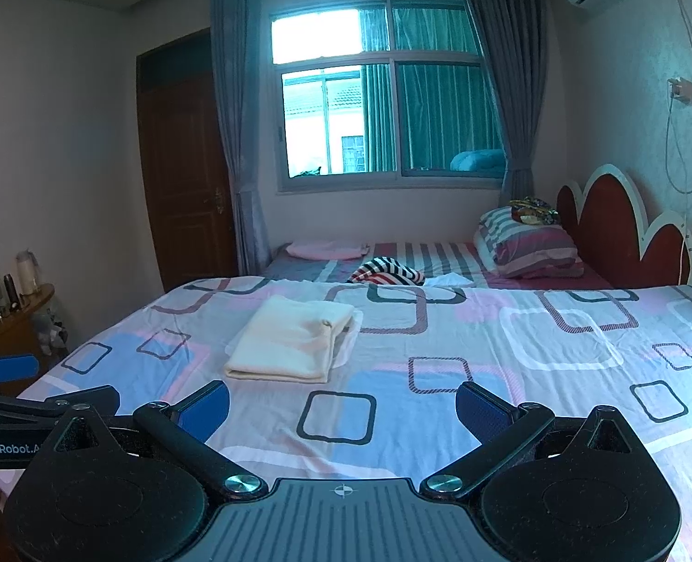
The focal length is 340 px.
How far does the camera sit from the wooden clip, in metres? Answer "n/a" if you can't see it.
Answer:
n/a
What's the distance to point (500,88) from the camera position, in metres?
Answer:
1.9
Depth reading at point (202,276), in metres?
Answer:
2.7
